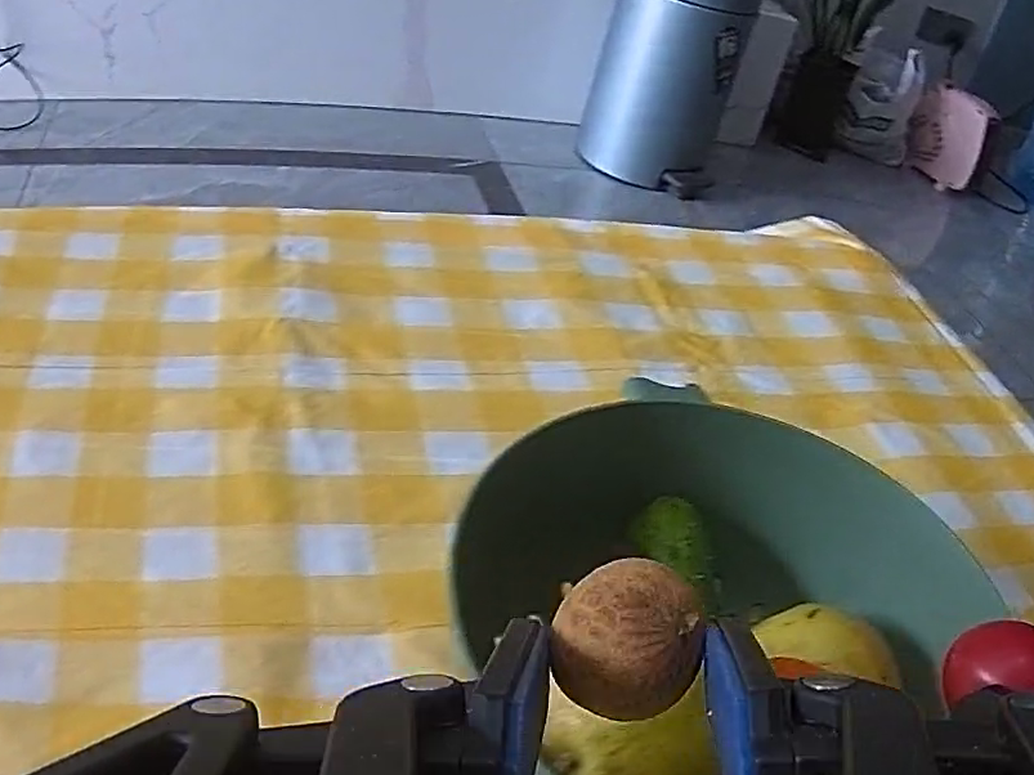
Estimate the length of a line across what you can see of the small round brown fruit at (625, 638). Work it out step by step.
Physical size ≈ 2.7 cm
Edge pixels: (621, 720), (630, 558)
Size in pixels = √((630 − 621)² + (720 − 558)²) = 162 px
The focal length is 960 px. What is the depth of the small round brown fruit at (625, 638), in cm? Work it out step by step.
Distance from the camera = focal length × physical size ÷ size in pixels = 960 × 2.7 ÷ 162 = 16.0 cm
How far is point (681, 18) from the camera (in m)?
1.499
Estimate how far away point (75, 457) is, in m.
0.353
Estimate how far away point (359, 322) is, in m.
0.478
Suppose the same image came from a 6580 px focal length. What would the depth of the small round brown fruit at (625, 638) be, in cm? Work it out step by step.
Distance from the camera = focal length × physical size ÷ size in pixels = 6580 × 2.7 ÷ 162 = 109.7 cm
